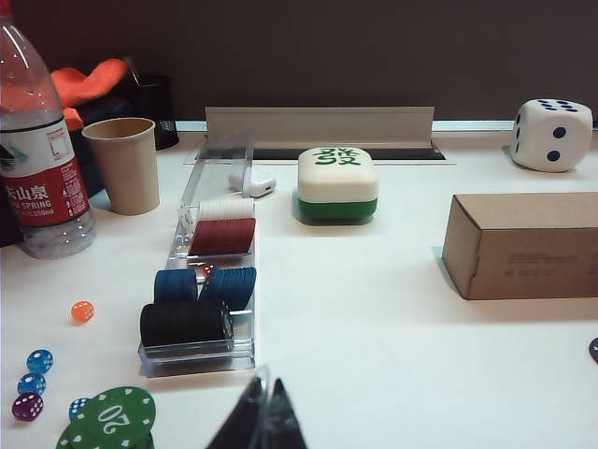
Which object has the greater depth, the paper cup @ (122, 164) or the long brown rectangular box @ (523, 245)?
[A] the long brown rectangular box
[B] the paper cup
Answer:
[B] the paper cup
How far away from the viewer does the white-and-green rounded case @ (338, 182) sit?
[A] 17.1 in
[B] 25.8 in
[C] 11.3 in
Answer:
[A] 17.1 in
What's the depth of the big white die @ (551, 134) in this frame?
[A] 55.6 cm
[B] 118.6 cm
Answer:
[A] 55.6 cm
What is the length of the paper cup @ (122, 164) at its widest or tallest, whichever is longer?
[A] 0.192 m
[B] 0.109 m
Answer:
[B] 0.109 m
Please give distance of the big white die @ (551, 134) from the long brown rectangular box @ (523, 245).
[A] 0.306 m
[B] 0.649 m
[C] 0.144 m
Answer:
[A] 0.306 m
